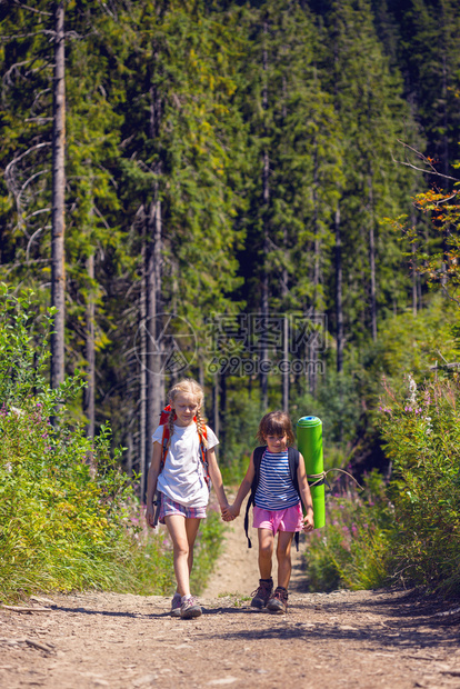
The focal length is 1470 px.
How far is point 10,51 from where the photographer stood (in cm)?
3241

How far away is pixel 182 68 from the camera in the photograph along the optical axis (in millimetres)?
36531

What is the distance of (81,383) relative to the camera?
13.9m

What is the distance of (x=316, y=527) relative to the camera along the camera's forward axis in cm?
1283

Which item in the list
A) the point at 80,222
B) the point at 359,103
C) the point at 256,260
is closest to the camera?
the point at 80,222

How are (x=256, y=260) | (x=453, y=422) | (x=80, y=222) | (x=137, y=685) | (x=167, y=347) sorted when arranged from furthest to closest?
(x=256, y=260), (x=167, y=347), (x=80, y=222), (x=453, y=422), (x=137, y=685)

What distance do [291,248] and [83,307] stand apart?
105 feet

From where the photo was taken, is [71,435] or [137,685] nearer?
[137,685]

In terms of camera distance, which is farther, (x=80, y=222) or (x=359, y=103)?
(x=359, y=103)

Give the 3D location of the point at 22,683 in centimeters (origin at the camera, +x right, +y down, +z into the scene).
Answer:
(-108, 178, 769)

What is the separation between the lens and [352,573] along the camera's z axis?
18.3 m

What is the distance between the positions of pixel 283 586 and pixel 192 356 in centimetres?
2914

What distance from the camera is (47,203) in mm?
32187

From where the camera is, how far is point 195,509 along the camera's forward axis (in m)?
11.5

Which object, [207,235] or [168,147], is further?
[207,235]

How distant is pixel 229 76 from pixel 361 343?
71.0 ft

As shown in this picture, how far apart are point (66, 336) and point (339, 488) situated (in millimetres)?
6804

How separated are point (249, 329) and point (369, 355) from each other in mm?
17314

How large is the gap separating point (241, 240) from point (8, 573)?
50.4 metres

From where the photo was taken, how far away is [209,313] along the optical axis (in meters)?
49.7

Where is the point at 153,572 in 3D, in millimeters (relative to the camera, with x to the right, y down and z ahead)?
(-898, 2693, 17328)

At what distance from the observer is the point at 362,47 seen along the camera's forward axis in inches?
3120

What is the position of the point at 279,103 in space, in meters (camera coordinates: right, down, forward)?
(2.12, -10.31, 62.97)
